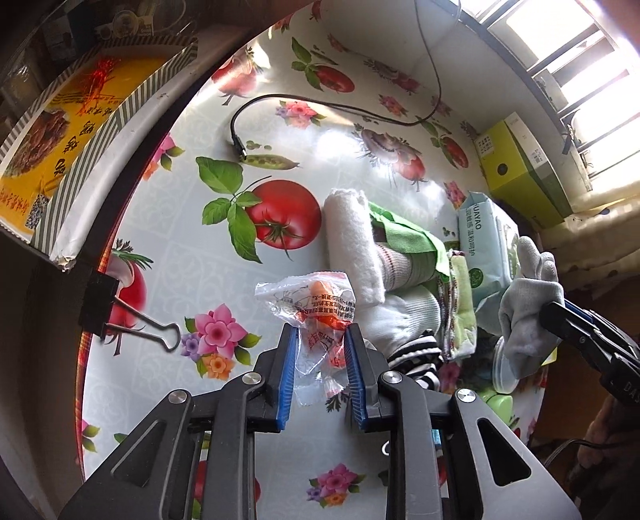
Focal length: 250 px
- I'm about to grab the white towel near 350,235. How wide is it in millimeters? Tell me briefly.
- roughly 38 mm
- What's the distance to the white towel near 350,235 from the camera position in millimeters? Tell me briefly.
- I'd estimate 187 mm.
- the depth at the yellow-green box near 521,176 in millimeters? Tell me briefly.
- Maybe 302 mm.
